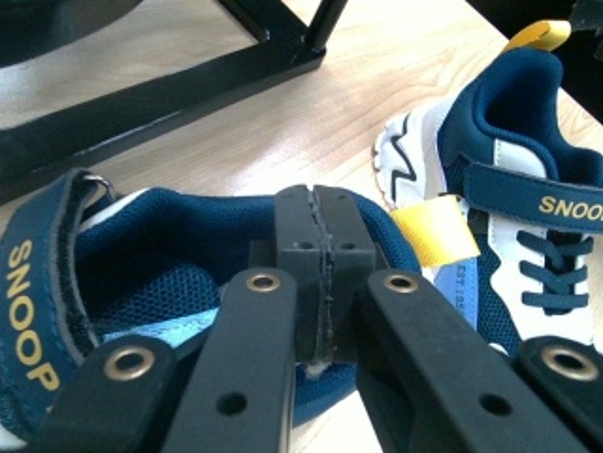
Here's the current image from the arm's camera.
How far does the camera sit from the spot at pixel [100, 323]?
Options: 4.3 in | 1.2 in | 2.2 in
4.3 in
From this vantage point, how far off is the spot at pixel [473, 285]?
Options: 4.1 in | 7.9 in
7.9 in
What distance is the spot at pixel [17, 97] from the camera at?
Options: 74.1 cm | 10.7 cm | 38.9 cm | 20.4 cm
20.4 cm
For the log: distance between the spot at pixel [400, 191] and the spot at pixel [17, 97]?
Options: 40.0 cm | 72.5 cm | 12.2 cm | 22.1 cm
22.1 cm
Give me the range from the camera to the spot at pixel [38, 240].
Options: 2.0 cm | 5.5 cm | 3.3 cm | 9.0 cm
9.0 cm
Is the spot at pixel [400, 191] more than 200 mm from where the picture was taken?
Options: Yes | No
Yes
